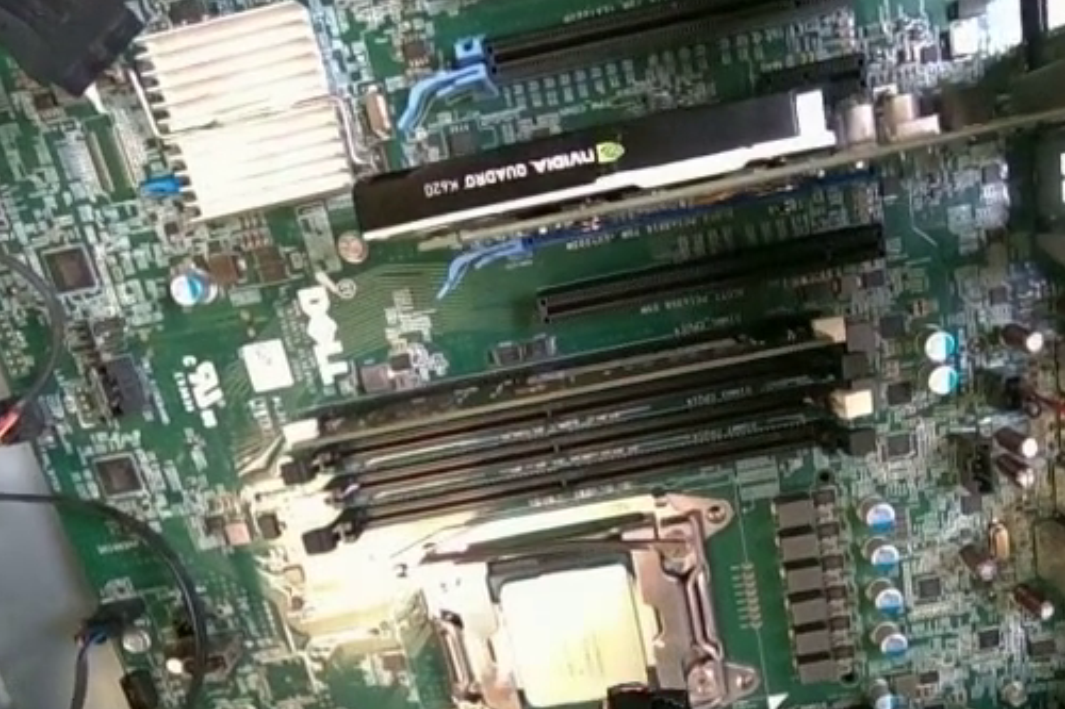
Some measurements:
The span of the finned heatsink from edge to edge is 5 cm.
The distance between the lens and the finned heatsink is 20 cm.
